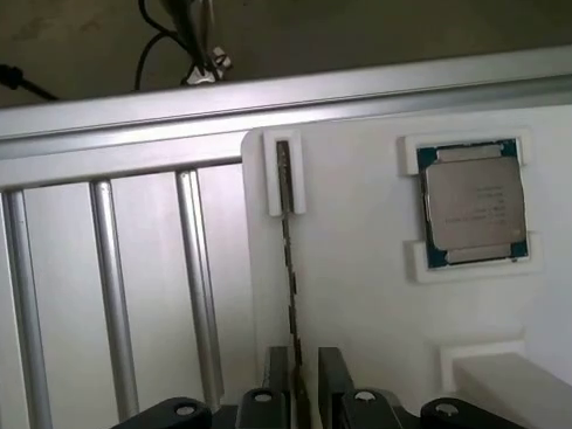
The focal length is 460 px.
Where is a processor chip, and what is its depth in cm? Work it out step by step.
Position in the image: (473, 189)
Endpoints: (467, 144), (479, 260)
Apparent span = √((479 − 467)² + (260 − 144)²) = 117 px
Real span ≈ 5.1 cm
Depth = focal length × real span / apparent span = 460 × 5.1 / 117 = 20.1 cm
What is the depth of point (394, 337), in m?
0.21
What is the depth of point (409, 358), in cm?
20.7
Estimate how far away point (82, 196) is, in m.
0.21
